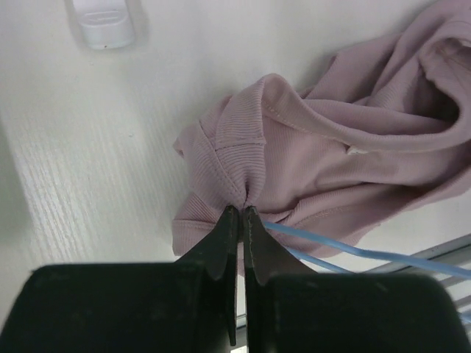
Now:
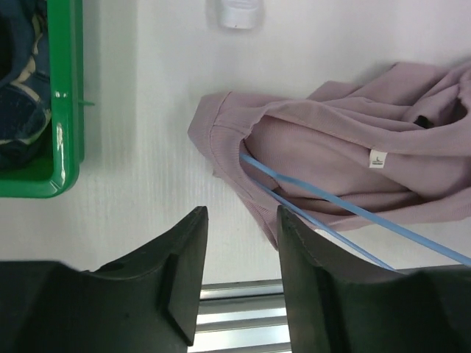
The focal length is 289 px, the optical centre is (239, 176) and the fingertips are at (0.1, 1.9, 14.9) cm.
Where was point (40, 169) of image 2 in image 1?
out of view
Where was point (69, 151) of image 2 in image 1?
out of view
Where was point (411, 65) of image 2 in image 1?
[353, 51]
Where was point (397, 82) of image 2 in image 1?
[344, 76]
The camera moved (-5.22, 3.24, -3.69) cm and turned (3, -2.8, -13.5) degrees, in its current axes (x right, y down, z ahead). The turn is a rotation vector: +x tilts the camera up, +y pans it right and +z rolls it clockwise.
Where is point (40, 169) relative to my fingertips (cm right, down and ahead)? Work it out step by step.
Match in image 1: out of view, so can't triangulate
Estimated depth ~ 19.7 cm
Right of the camera = (x - centre x) * depth / focal length = (40 - 239) * 19.7 / 289 = -13.6 cm
Down from the camera = (y - centre y) * depth / focal length = (169 - 176) * 19.7 / 289 = -0.5 cm
Offset = (right, down, depth) - fingertips = (-13.6, -0.5, 19.7) - (0.1, 1.9, 14.9) = (-13.7, -2.4, 4.8) cm
Would closing now pinch that exact spot? no
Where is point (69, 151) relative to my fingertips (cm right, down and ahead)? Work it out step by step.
Match in image 1: out of view, so can't triangulate
Estimated depth ~ 17.7 cm
Right of the camera = (x - centre x) * depth / focal length = (69 - 239) * 17.7 / 289 = -10.4 cm
Down from the camera = (y - centre y) * depth / focal length = (151 - 176) * 17.7 / 289 = -1.5 cm
Offset = (right, down, depth) - fingertips = (-10.4, -1.5, 17.7) - (0.1, 1.9, 14.9) = (-10.5, -3.4, 2.8) cm
Would closing now pinch that exact spot? no
